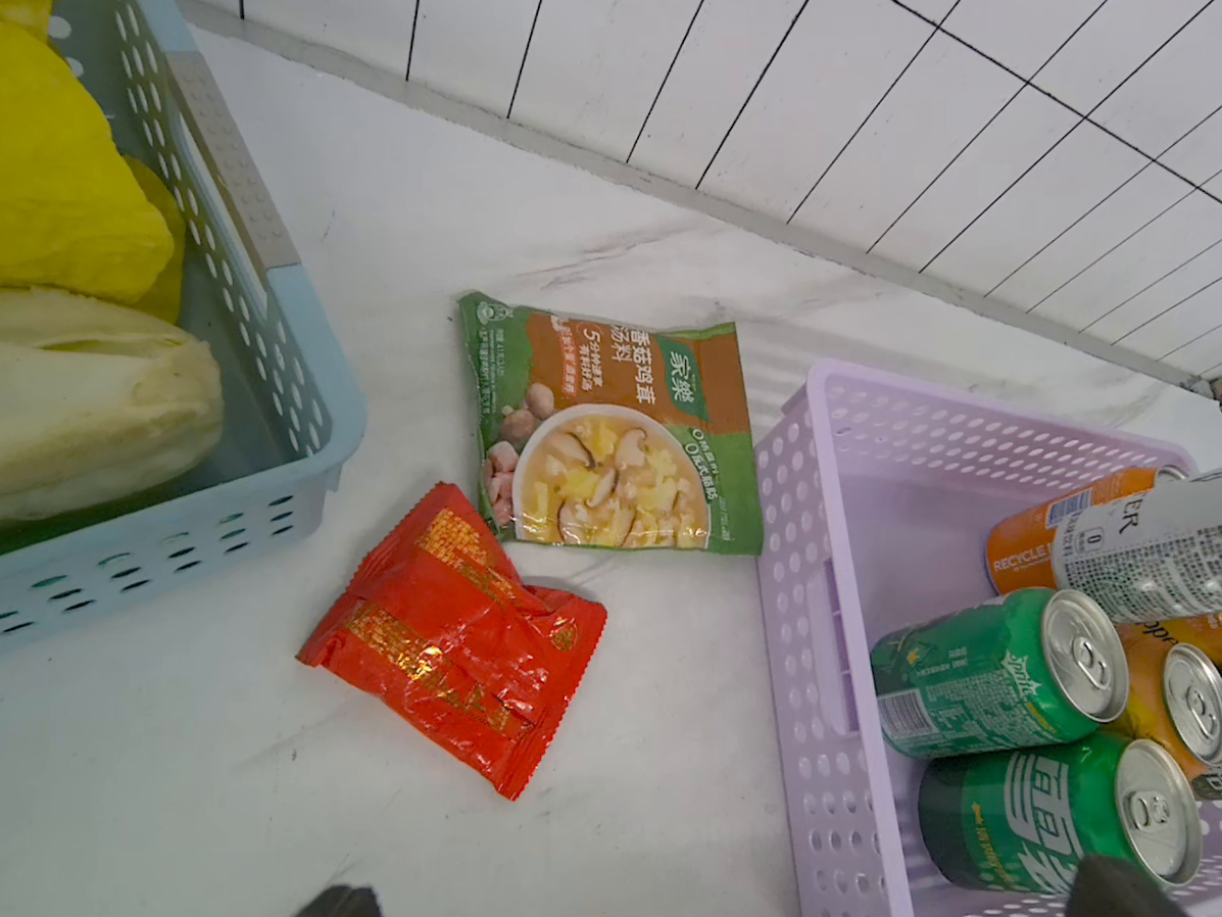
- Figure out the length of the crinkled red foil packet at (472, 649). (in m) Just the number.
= 0.099
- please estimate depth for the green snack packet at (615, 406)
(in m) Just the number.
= 0.346
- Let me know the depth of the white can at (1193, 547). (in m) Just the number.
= 0.300
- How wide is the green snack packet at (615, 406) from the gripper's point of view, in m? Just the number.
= 0.142
